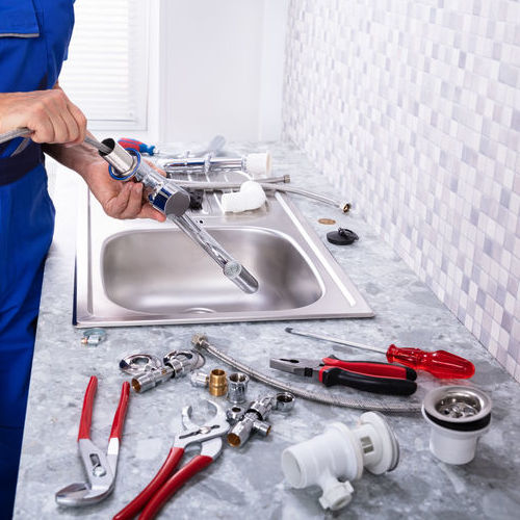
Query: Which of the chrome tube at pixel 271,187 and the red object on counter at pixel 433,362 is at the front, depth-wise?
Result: The red object on counter, by the look of it.
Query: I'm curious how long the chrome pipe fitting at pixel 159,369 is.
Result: Around 10 centimeters, longest side.
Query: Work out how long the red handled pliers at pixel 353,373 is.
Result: It's 18 centimeters long.
